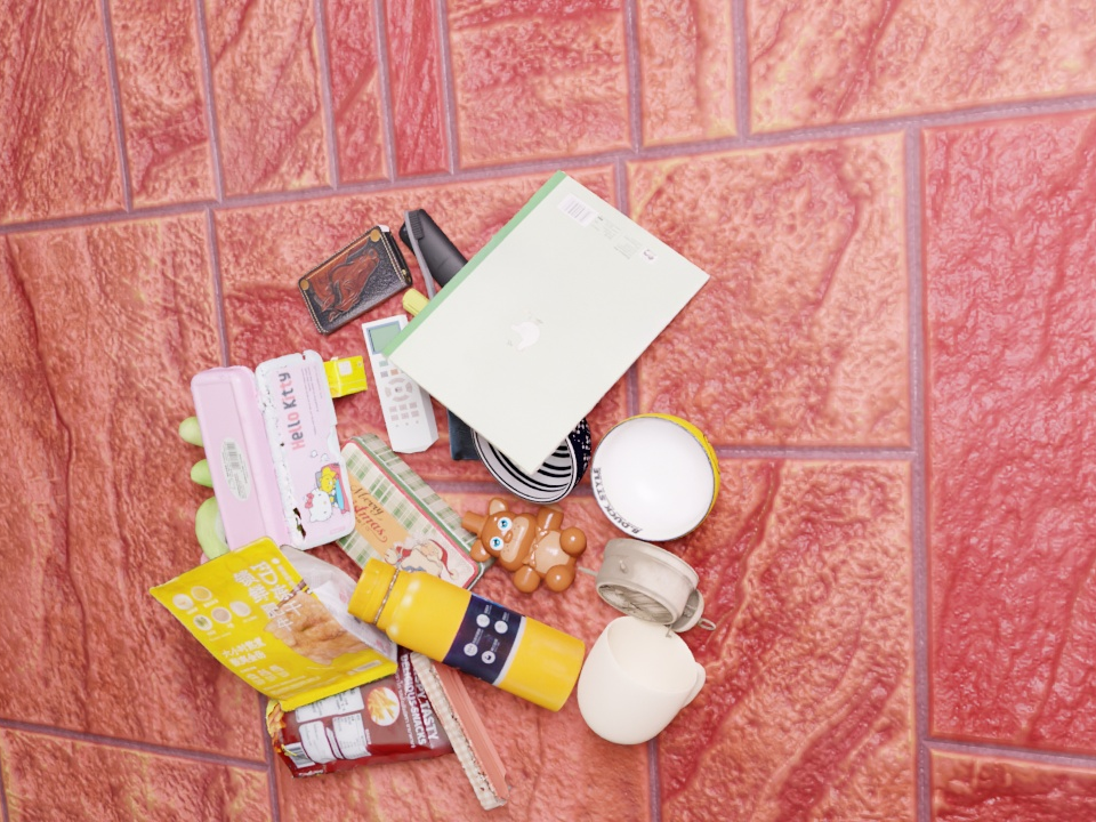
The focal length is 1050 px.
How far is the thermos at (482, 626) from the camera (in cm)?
104.6
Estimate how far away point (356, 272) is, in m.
1.101
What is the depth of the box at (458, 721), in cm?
111.1
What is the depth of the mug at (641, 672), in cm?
101.0
